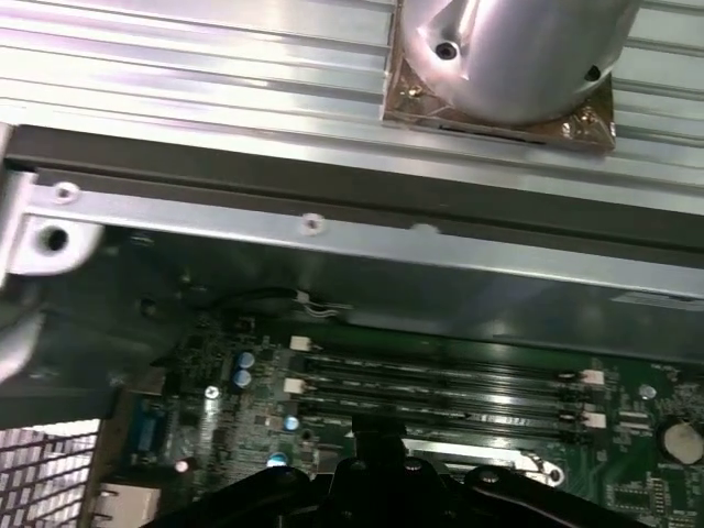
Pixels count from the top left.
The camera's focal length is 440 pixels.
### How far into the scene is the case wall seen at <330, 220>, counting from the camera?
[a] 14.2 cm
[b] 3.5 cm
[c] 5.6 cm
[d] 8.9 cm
d

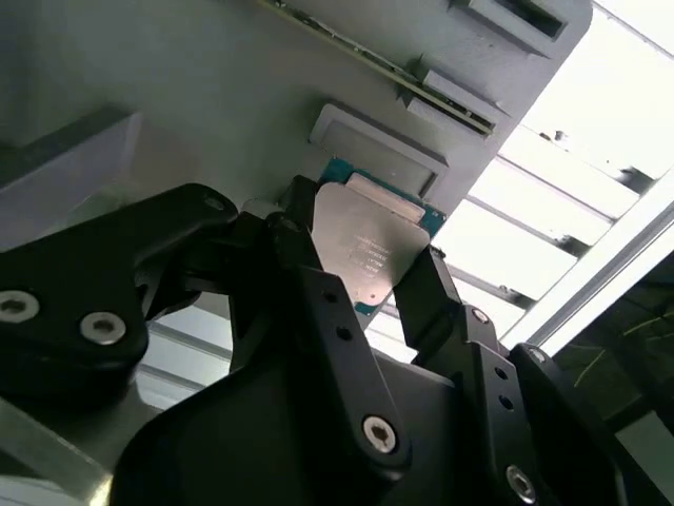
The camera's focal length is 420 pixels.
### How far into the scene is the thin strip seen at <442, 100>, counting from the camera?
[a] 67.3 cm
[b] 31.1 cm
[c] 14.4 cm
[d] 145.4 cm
c

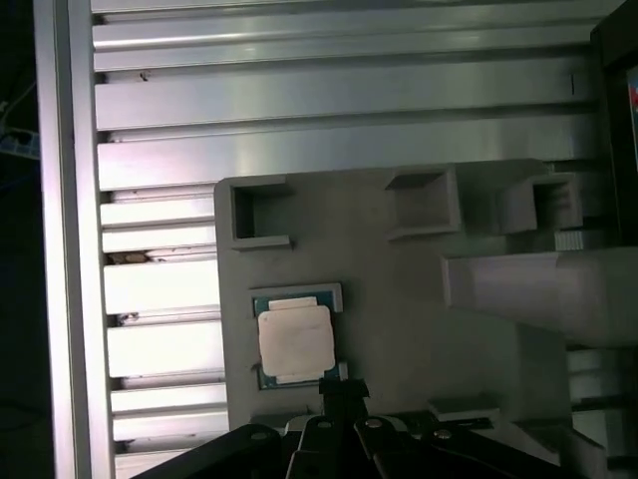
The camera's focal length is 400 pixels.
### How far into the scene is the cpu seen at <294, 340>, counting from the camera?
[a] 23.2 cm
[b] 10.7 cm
a

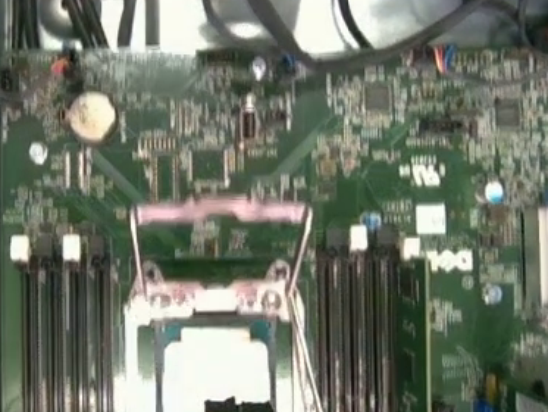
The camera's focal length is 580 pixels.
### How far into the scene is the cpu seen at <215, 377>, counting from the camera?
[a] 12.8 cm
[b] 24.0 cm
b

